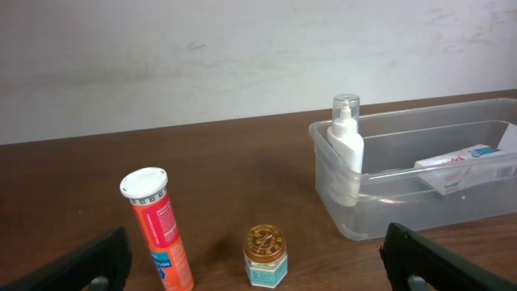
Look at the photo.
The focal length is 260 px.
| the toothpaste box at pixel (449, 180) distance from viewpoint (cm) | 25.7 |
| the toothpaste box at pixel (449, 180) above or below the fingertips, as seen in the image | above |
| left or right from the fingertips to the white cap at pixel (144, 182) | left |
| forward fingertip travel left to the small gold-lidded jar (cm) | 10.8 |
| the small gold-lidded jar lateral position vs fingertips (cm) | right 0.6 |
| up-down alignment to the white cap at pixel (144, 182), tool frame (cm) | down 3.9 |
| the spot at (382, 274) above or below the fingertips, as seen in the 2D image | below |
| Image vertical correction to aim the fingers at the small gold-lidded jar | down |
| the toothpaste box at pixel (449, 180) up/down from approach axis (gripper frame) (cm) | down 7.1 |
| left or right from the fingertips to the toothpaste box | right |
